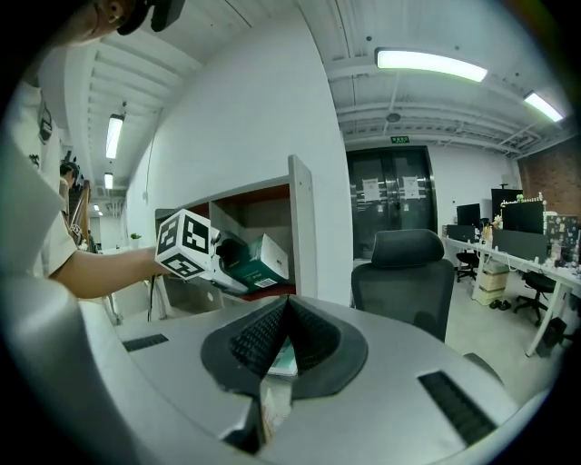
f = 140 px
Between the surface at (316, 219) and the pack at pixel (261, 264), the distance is 8.2 in.
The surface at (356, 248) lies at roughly 114.0 in from the camera.
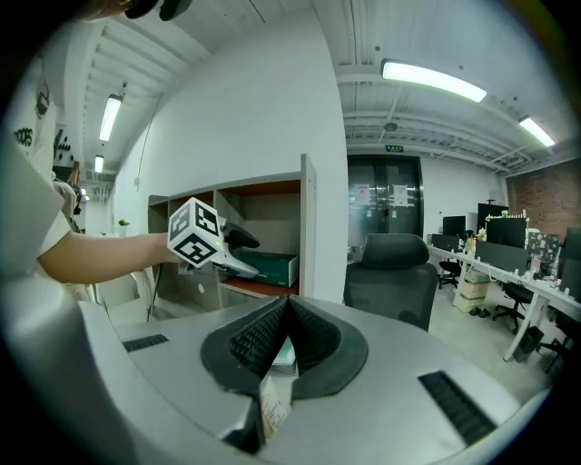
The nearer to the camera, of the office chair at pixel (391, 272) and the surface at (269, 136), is the surface at (269, 136).
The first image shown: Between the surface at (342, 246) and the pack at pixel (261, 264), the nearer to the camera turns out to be the pack at pixel (261, 264).
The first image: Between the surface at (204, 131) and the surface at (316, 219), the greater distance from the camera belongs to the surface at (204, 131).
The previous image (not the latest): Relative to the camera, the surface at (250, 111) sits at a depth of 17.8 in.
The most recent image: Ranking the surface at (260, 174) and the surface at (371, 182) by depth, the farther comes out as the surface at (371, 182).
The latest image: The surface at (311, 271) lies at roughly 14.0 in from the camera.
